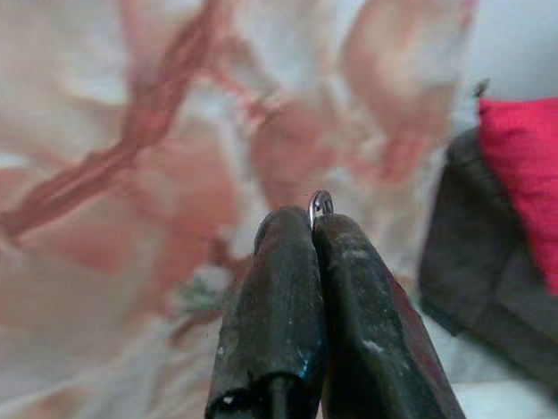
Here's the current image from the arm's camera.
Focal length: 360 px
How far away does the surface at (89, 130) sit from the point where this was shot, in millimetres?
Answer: 103 millimetres.
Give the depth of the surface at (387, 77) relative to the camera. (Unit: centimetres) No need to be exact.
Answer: 17 centimetres.
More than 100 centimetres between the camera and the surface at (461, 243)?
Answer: Nope.
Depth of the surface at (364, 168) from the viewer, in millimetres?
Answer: 185 millimetres.
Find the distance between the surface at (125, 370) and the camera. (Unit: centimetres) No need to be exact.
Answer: 15 centimetres.
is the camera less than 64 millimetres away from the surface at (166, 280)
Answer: Nope.
